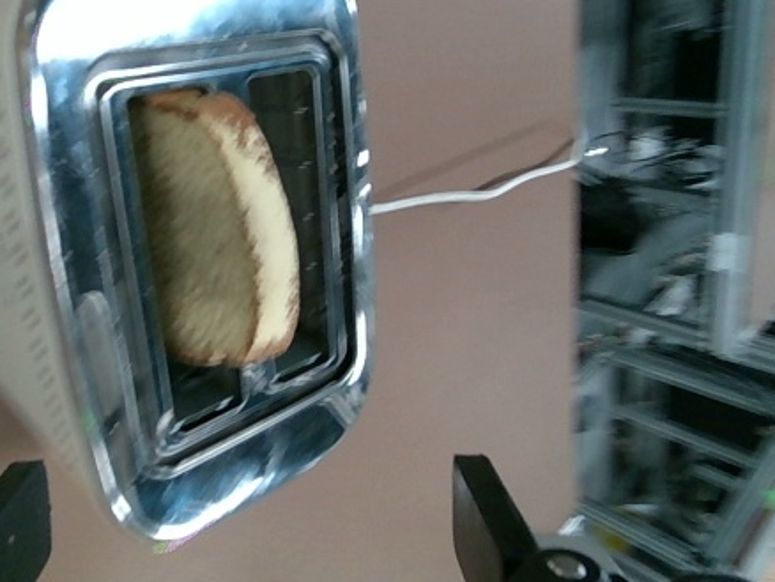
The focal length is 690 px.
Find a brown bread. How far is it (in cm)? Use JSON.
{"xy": [214, 229], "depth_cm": 24.2}
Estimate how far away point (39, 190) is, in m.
0.23
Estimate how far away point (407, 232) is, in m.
0.63
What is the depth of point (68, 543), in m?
0.46
